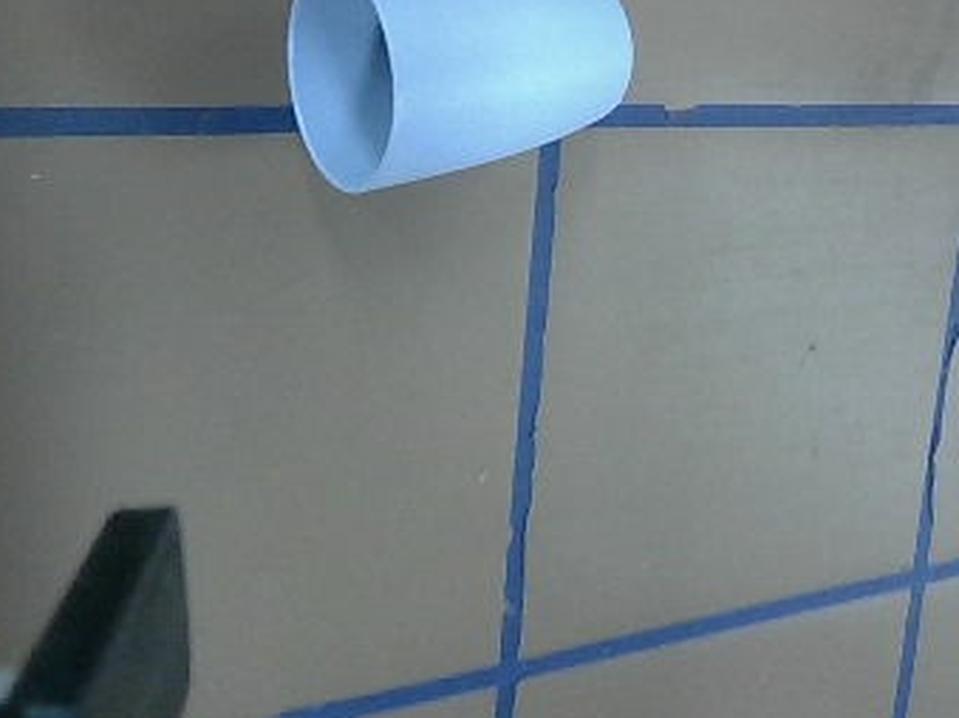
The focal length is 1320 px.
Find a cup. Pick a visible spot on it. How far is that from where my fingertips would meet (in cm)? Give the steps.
Where the fingertips would meet: pixel (579, 531), depth ≈ 15.9 cm
Cup: pixel (434, 66), depth ≈ 41.7 cm
Forward = object depth - fingertip depth = 41.7 - 15.9 = 25.8 cm
Right of the fingertips ≈ -2.7 cm
Down from the fingertips ≈ -8.4 cm
Distance = sqrt(forward^2 + right^2 + down^2) = sqrt(25.8^2 + (-2.7)^2 + (-8.4)^2) = 27.3 cm
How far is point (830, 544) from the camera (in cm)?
65.2
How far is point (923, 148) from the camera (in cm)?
62.6
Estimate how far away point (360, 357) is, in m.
0.51
